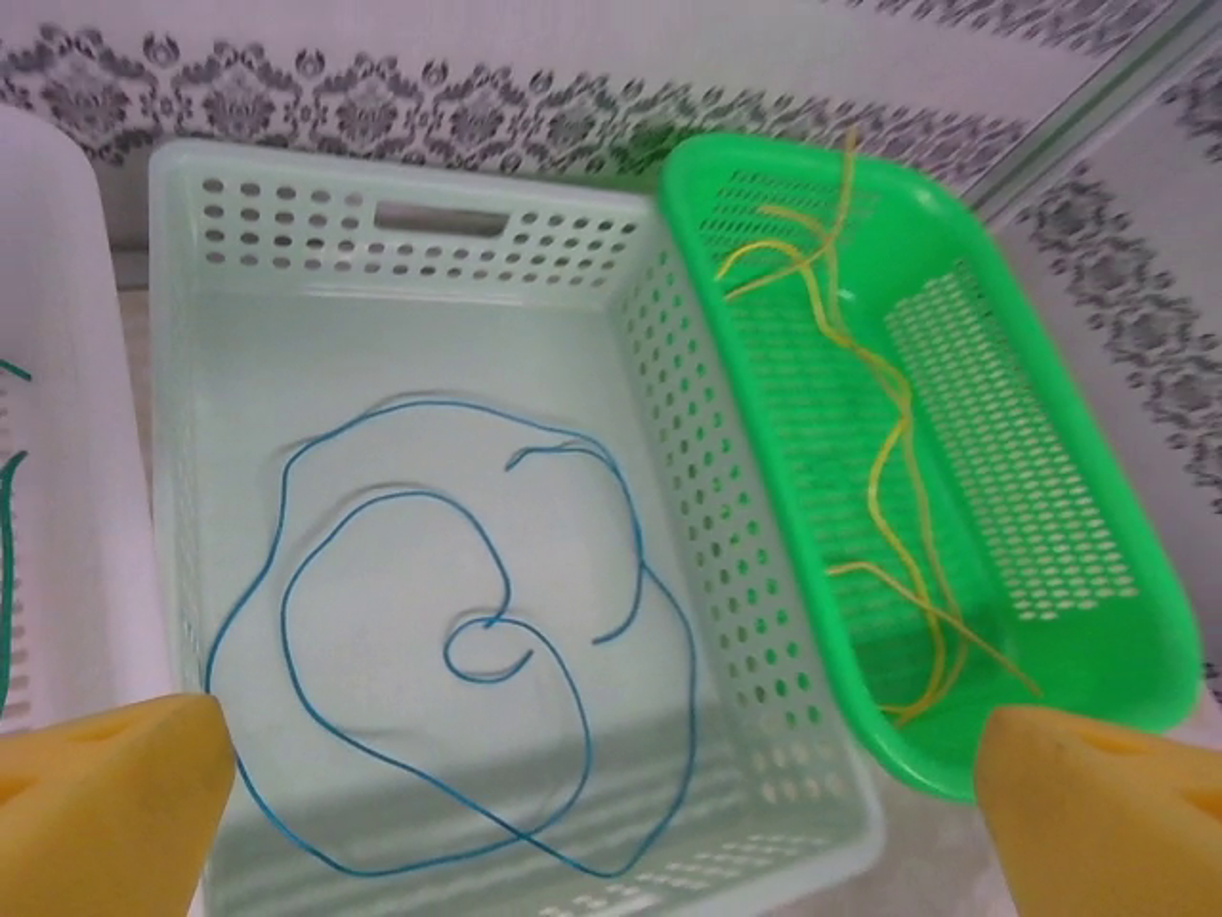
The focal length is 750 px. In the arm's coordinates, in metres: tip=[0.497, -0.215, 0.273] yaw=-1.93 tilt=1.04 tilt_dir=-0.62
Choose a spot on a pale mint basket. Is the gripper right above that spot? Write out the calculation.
Pale mint basket: at (287, 165)
Where the gripper would land: (334, 847)
Gap right in the image ≈ -0.080 m
Gap up in the image ≈ 0.261 m
Image right, in the arm's axes = (cos(yaw), sin(yaw)) = (cos(-1.93), sin(-1.93)) = (-0.352, -0.936)
Image up, in the arm's axes = (-sin(yaw), cos(yaw)) = (0.936, -0.352)
Move = gap right × image right + gap up × image up = -0.080 × (-0.352, -0.936) + 0.261 × (0.936, -0.352) = (0.272, -0.017) m
Goal = tip + move = (0.497, -0.215) + (0.272, -0.017) = (0.769, -0.232) m
Distance to move = √(0.272² + (-0.017)²) = 0.273 m
Lined up (within 0.02 m)? 0.273 ≥ 0.02, so no
